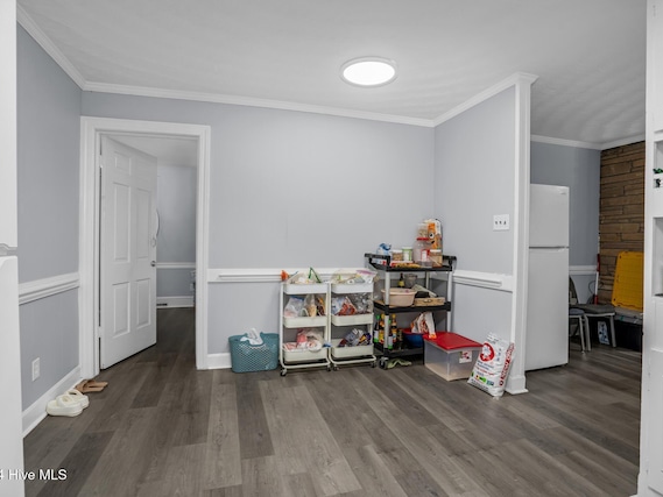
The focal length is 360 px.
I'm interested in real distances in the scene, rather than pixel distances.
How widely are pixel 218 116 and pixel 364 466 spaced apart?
296cm

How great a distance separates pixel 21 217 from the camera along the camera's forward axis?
217cm

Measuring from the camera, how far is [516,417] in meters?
2.44

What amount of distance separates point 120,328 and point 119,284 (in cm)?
42

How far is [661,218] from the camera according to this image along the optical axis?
165 centimetres

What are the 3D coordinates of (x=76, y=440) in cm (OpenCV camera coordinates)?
(-145, 109, 209)

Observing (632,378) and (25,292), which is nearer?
(25,292)

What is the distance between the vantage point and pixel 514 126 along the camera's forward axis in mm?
2875

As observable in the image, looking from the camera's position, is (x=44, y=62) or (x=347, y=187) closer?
(x=44, y=62)

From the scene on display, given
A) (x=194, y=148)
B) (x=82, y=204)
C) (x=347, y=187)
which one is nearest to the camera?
(x=82, y=204)

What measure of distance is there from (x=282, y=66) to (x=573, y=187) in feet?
13.2

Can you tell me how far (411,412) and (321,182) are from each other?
2.18 m

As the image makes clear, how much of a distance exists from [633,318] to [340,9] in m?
4.33

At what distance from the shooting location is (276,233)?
3.47 m

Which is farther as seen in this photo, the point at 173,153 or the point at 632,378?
the point at 173,153

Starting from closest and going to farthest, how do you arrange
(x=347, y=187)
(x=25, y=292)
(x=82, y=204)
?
1. (x=25, y=292)
2. (x=82, y=204)
3. (x=347, y=187)

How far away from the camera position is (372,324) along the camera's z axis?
3.40 m

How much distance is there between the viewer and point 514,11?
2052mm

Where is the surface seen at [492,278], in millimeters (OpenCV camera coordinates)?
(1370, 258, 3099)

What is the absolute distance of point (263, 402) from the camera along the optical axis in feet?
8.63

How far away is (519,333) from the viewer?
2871mm

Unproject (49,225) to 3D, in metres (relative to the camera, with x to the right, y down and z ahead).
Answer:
(-1.93, -0.16, 2.52)

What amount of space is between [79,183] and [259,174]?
1447 mm
